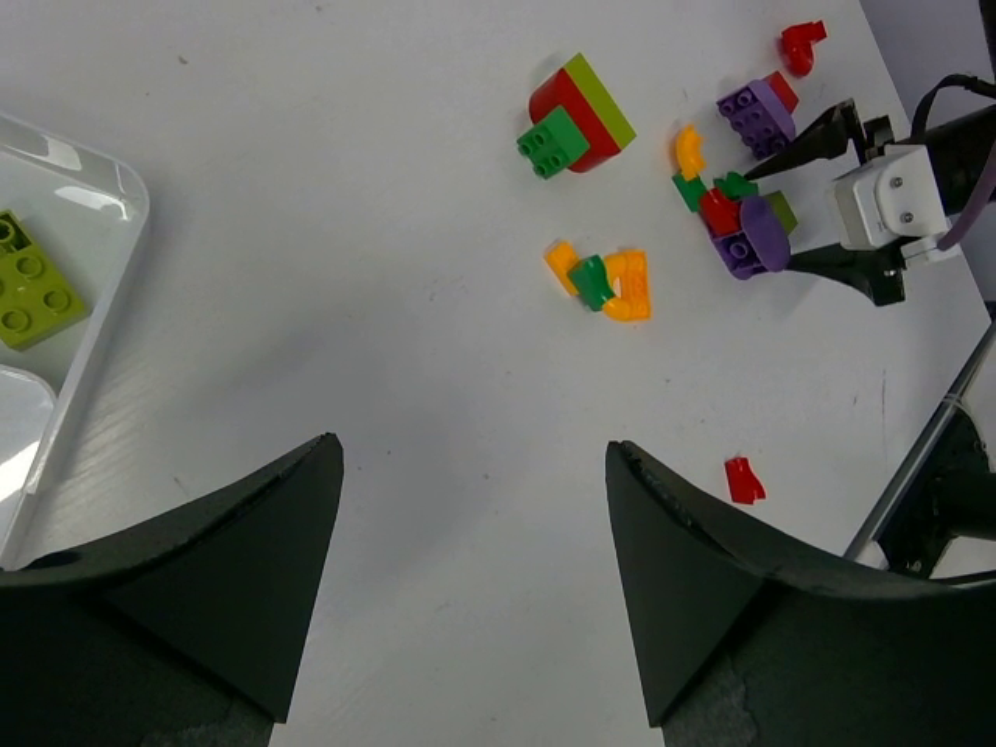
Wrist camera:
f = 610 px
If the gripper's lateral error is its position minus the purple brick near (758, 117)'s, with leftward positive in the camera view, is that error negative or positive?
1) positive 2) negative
1
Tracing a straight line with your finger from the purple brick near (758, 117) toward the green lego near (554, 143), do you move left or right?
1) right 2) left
2
